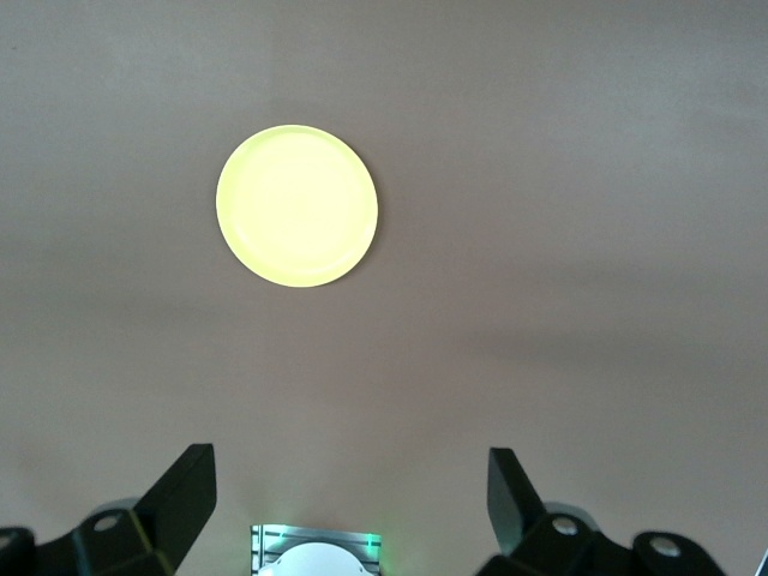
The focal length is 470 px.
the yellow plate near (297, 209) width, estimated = 18.6 cm
